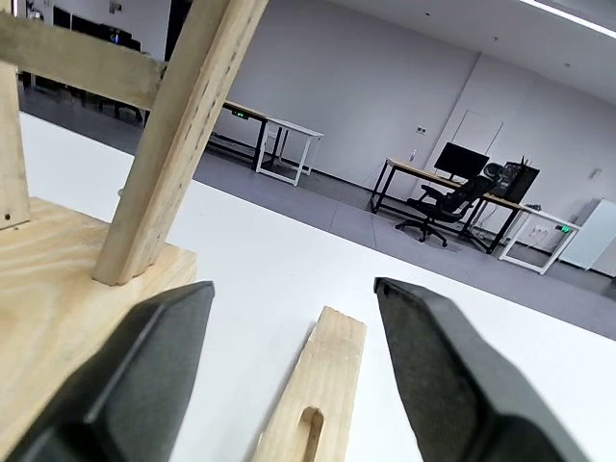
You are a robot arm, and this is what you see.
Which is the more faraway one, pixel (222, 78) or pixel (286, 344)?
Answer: pixel (286, 344)
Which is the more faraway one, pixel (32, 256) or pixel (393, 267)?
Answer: pixel (393, 267)
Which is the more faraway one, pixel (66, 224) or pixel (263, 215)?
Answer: pixel (263, 215)
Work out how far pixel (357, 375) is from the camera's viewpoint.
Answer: 16.2cm
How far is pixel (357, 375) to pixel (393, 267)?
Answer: 24.3cm
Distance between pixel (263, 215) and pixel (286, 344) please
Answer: 22.5cm
